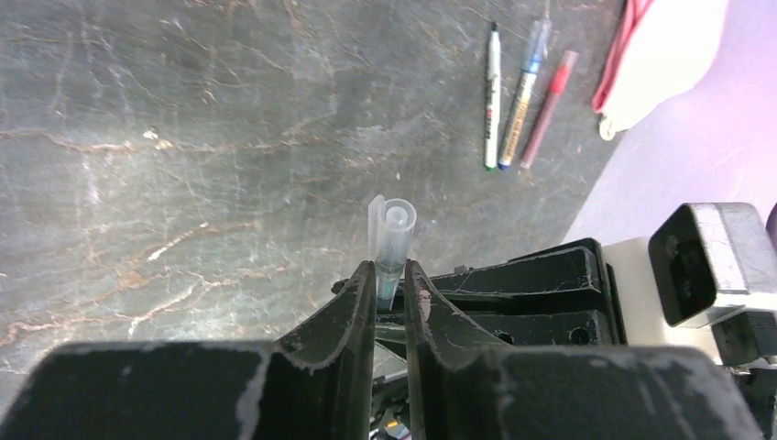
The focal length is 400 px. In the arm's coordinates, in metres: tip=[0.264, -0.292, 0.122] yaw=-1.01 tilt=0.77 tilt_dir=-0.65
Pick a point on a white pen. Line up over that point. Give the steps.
White pen: at (495, 46)
Where the gripper would land: (252, 166)
Error right in the image ≈ 0.196 m
Error up in the image ≈ 0.033 m
Image right, in the arm's axes = (cos(yaw), sin(yaw)) = (cos(-1.01), sin(-1.01)) = (0.532, -0.847)
Image up, in the arm's axes = (-sin(yaw), cos(yaw)) = (0.847, 0.532)
Move = error right × image right + error up × image up = 0.196 × (0.532, -0.847) + 0.033 × (0.847, 0.532) = (0.132, -0.148) m
New position = tip + move = (0.264, -0.292) + (0.132, -0.148) = (0.396, -0.440) m
Length of the move = √(0.132² + (-0.148)²) = 0.198 m
Lined up to begin with (within 0.02 m)? 0.198 ≥ 0.02, so no
